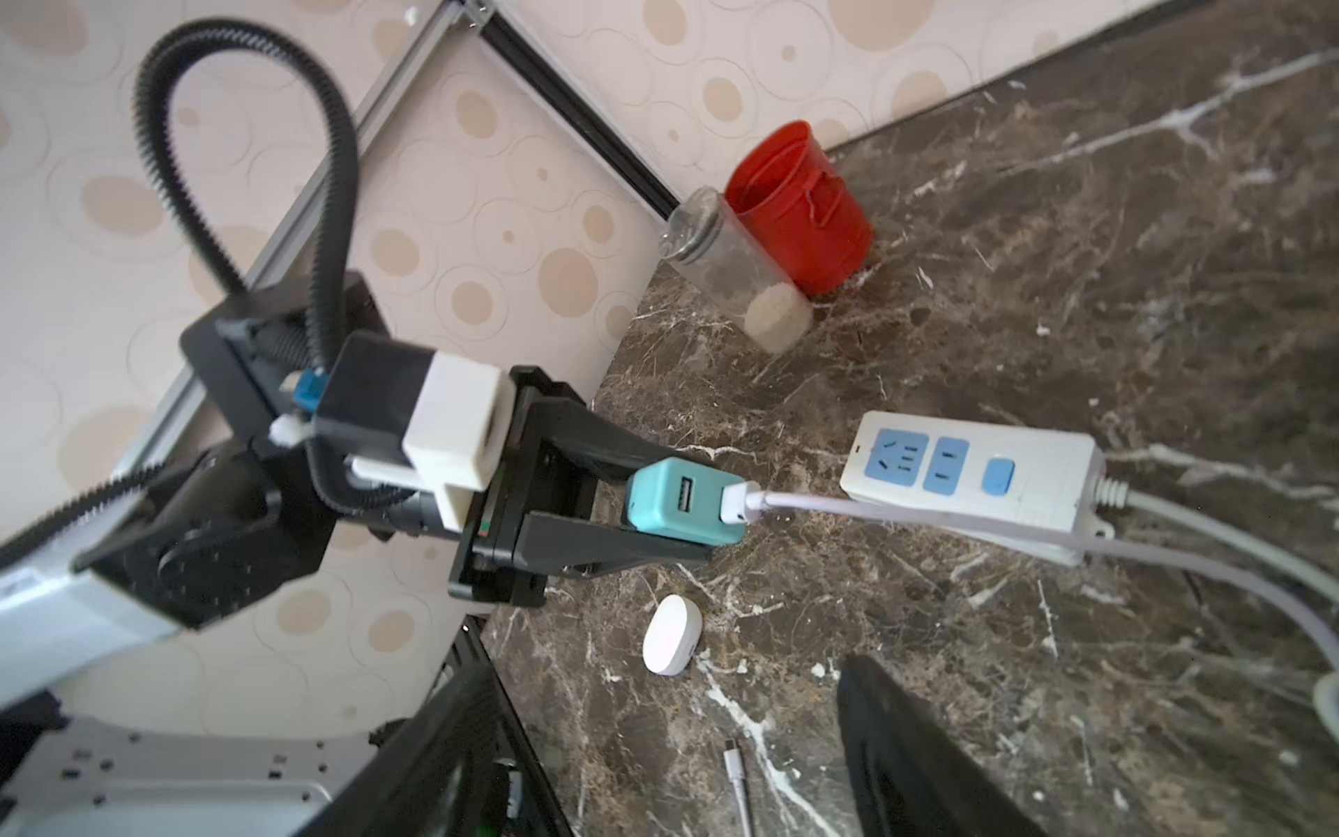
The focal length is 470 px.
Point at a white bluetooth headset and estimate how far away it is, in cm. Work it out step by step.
Location: (671, 635)
Opposite edges: (648, 625), (695, 647)
Apparent size = √((695 - 648)² + (647 - 625)²) = 52 px
Actual size ≈ 4.4 cm
Depth = focal length · actual size / apparent size = 470 · 4.4 / 52 = 39.8 cm
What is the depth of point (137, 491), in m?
0.243
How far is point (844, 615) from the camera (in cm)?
31.6
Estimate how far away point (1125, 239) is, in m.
0.290
